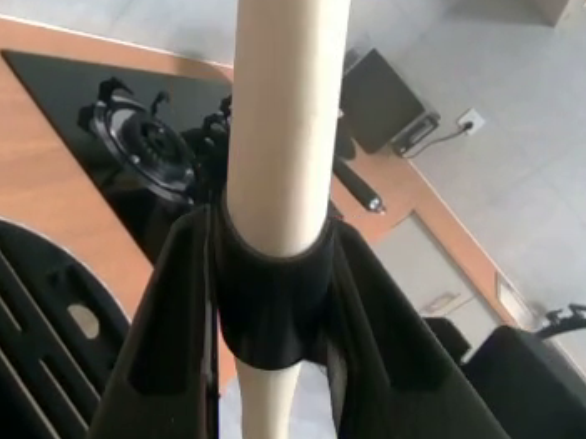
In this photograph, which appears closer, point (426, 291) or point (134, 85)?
point (134, 85)

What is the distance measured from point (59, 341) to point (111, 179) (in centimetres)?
51.2

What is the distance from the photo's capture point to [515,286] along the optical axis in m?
1.972

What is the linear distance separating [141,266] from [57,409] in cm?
44.6

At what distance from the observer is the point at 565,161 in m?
1.876

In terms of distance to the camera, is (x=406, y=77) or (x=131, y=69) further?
(x=406, y=77)

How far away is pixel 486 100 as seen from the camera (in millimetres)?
1938

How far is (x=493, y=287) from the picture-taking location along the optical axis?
1.848 metres

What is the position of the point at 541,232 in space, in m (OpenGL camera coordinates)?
(0.828, -0.048, -1.927)

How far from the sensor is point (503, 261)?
1.978 m

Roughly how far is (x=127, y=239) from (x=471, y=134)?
5.202 ft

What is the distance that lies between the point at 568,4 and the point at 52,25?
4.471ft

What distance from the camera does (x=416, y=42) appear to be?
1.995 meters

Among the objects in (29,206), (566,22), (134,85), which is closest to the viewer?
(29,206)

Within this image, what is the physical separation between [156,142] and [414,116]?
1144mm

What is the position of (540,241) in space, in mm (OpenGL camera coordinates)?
(826, -76, -1932)

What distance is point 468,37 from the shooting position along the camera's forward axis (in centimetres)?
193.9

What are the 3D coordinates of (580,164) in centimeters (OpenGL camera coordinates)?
(91.3, 17.4, -186.3)

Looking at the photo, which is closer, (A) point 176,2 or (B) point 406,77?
(A) point 176,2

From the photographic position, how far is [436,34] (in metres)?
1.971

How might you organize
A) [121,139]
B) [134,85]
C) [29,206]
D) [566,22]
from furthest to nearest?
1. [566,22]
2. [134,85]
3. [121,139]
4. [29,206]

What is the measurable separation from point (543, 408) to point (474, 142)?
191.1cm

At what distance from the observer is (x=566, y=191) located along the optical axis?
1.887 m
